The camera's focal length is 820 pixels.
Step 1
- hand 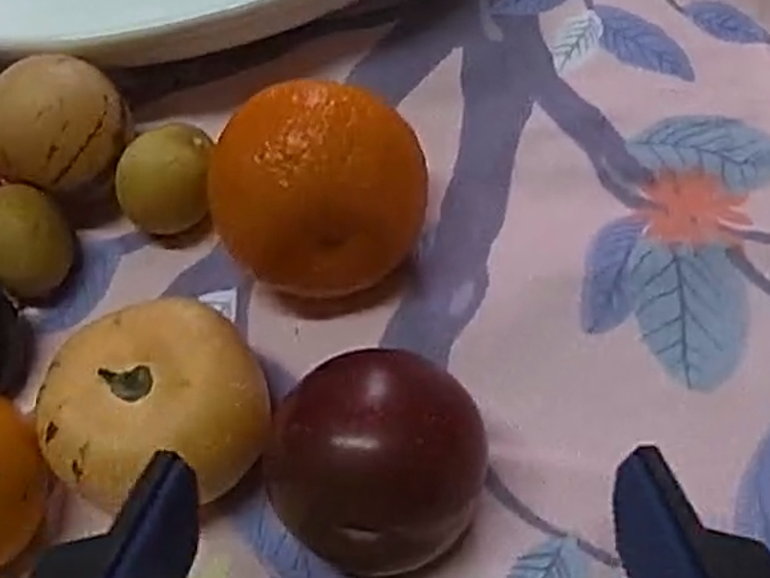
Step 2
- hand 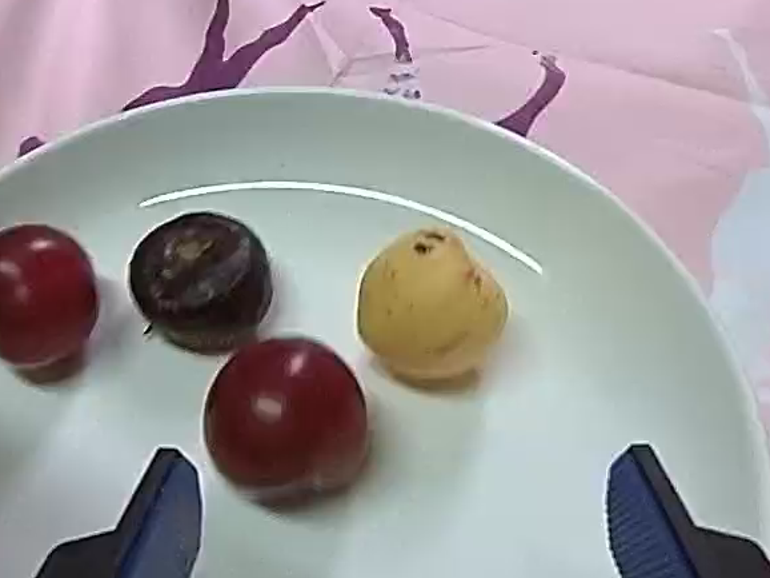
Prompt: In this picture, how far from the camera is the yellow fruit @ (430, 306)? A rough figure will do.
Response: 20 centimetres

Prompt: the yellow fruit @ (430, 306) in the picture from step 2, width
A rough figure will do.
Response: 4 centimetres

